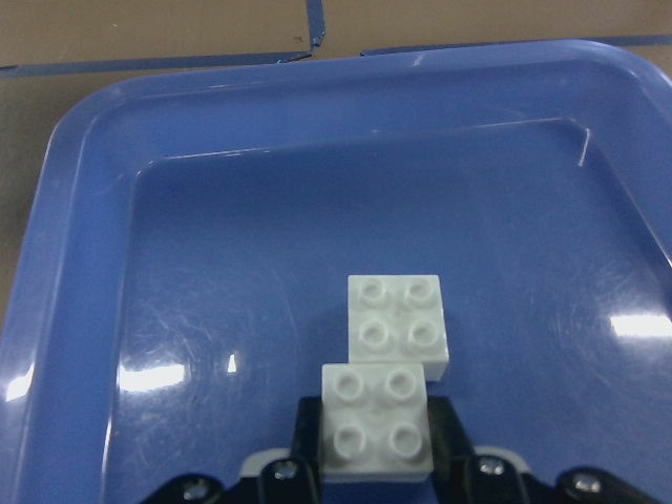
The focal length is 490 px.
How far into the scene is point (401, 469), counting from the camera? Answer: 5.4 in, roughly.
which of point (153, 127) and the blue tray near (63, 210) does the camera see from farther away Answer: Point (153, 127), it's more distant.
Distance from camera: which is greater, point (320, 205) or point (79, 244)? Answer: Looks like point (320, 205).
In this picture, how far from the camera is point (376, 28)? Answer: It's 11.5 in away.
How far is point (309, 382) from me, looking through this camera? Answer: I'd say 6.7 in.
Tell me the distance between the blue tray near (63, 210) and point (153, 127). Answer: Best guess: 2.4 in.
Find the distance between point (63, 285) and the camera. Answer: Maybe 6.4 in.
